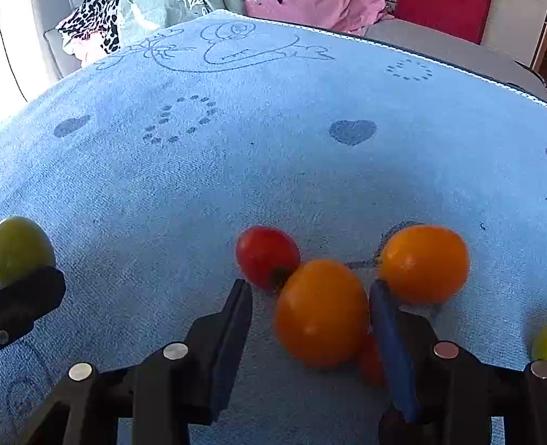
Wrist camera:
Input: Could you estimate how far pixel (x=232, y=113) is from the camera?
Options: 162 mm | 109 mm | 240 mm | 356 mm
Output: 240 mm
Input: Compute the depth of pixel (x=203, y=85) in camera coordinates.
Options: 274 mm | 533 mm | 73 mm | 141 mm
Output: 274 mm
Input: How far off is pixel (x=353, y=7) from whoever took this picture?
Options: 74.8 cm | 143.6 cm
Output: 143.6 cm
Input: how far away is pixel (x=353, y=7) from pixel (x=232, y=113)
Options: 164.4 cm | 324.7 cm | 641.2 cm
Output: 164.4 cm
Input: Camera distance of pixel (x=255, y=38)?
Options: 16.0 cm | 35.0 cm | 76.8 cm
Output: 35.0 cm
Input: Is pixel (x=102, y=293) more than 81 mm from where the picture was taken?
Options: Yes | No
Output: Yes
